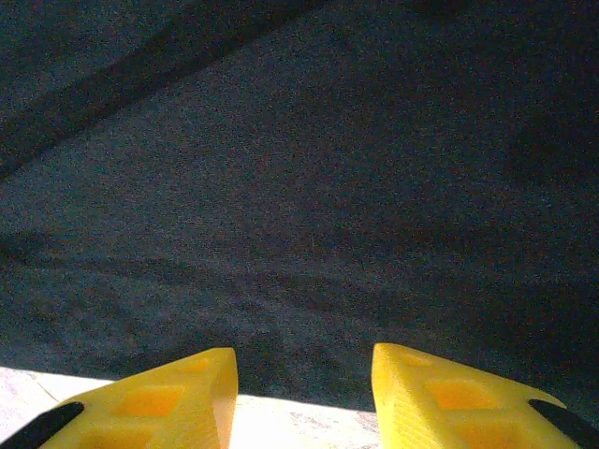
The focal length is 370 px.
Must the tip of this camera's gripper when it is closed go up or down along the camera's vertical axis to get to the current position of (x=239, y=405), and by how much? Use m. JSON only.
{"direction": "down", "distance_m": 0.047}

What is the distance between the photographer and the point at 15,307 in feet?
0.70

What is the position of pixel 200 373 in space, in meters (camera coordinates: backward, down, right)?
(-0.075, 0.031, -0.021)

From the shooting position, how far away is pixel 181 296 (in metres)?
0.16

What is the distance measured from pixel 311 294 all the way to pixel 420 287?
0.124 feet

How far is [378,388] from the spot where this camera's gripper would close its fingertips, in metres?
0.02

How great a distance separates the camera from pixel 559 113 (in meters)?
0.08

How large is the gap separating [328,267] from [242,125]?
54 millimetres

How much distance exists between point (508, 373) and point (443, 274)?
36 millimetres

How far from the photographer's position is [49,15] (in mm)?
135

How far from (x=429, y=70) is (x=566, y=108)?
3.2cm

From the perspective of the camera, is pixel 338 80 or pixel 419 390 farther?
pixel 338 80

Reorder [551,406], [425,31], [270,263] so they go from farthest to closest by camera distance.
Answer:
[270,263], [425,31], [551,406]

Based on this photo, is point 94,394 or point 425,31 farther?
point 425,31

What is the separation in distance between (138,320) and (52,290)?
0.200ft

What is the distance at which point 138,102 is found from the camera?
12.7 centimetres

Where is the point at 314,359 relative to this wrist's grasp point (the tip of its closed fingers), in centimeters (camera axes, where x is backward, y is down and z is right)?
(-4.4, 1.6, 0.4)

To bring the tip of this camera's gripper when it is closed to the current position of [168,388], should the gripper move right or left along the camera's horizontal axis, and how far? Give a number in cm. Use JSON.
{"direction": "left", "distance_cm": 2.7}

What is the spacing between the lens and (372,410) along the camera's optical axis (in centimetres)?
13.3

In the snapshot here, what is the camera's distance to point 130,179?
0.14 m

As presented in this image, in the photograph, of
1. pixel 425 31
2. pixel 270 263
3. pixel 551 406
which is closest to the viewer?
pixel 551 406

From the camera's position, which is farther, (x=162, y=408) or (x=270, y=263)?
(x=270, y=263)

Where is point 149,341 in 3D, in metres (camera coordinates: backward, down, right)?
(-0.175, 0.056, -0.073)

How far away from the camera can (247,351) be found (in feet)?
0.49

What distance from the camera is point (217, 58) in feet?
0.37

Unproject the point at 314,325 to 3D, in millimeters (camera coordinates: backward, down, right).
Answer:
(-133, 37, 5)

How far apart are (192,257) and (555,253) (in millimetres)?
122
